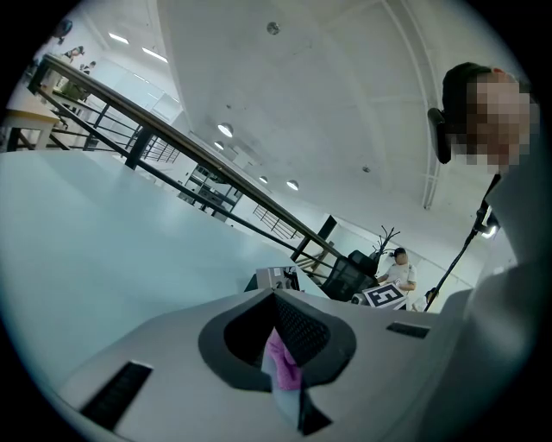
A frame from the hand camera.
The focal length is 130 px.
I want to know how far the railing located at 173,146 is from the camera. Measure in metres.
about 0.51 metres
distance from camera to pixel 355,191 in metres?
about 3.94 metres
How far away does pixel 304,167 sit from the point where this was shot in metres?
about 4.56 metres
